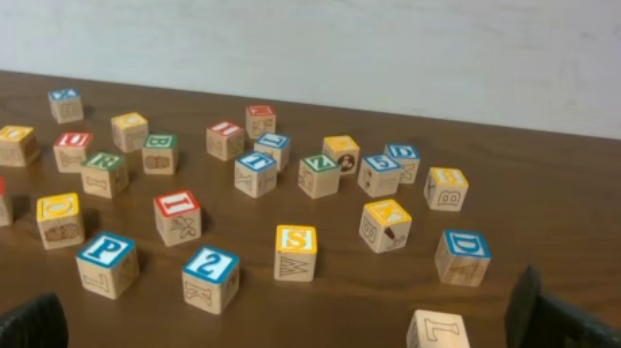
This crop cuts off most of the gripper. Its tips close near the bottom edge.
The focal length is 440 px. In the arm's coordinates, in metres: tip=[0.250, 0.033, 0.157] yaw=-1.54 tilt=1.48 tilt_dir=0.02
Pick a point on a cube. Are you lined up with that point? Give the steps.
Cube: pixel (439, 345)
Where the gripper would land, going straight down: below the picture
Offset right in the picture ≈ 0.096 m
Offset up in the picture ≈ 0.107 m
Picture right, in the arm's axes = (cos(yaw), sin(yaw)) = (cos(-1.54), sin(-1.54)) = (0.031, -1.000)
Picture up, in the arm's axes = (-sin(yaw), cos(yaw)) = (1.000, 0.031)
Move = offset right × picture right + offset up × picture up = 0.096 × (0.031, -1.000) + 0.107 × (1.000, 0.031) = (0.110, -0.093) m
New position = tip + move = (0.250, 0.033) + (0.110, -0.093) = (0.360, -0.060) m
Distance to move = √(0.110² + (-0.093)²) = 0.144 m
Lined up (within 0.02 m)? 0.144 ≥ 0.02, so no
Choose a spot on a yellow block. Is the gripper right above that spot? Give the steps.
Yellow block: pixel (58, 207)
Where the gripper would land, going straight down: below the picture
Offset right in the picture ≈ -0.171 m
Offset up in the picture ≈ 0.215 m
Picture right, in the arm's axes = (cos(yaw), sin(yaw)) = (cos(-1.54), sin(-1.54)) = (0.031, -1.000)
Picture up, in the arm's axes = (-sin(yaw), cos(yaw)) = (1.000, 0.031)
Move = offset right × picture right + offset up × picture up = -0.171 × (0.031, -1.000) + 0.215 × (1.000, 0.031) = (0.210, 0.178) m
New position = tip + move = (0.250, 0.033) + (0.210, 0.178) = (0.460, 0.211) m
Distance to move = √(0.210² + 0.178²) = 0.275 m
Lined up (within 0.02 m)? 0.275 ≥ 0.02, so no
